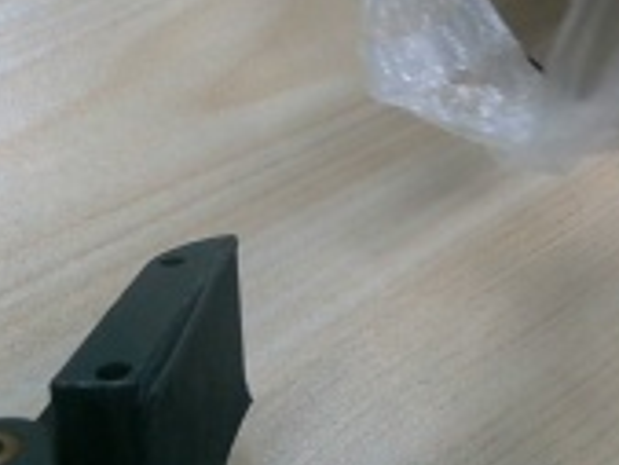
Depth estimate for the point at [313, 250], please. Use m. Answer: approximately 0.144 m
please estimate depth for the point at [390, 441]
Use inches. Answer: approximately 4.9 in
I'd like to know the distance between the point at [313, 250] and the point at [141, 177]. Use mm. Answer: approximately 35 mm
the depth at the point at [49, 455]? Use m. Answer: approximately 0.065 m
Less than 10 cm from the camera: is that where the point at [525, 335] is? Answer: no
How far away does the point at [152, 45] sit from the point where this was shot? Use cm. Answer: approximately 17.2 cm
